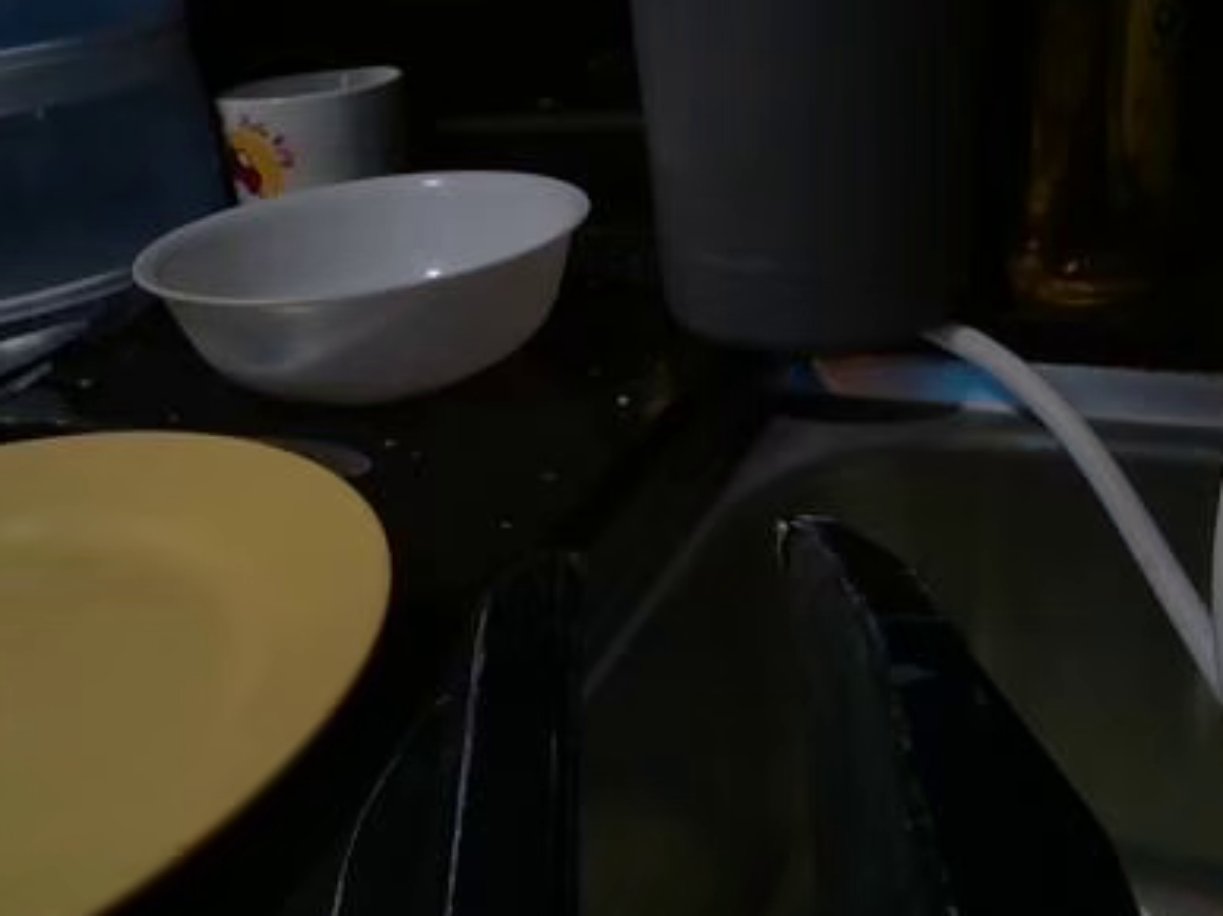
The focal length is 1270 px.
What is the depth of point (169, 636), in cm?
28.7
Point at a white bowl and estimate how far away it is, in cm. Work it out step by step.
Location: (368, 330)
Edge pixels: (175, 318), (563, 263)
Size in pixels = √((563 - 175)² + (318 - 263)²) = 392 px
Physical size ≈ 12.4 cm
Distance = focal length · physical size / size in pixels = 1270 · 12.4 / 392 = 40.2 cm
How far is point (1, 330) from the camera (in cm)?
51.6
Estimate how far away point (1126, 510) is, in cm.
38.6
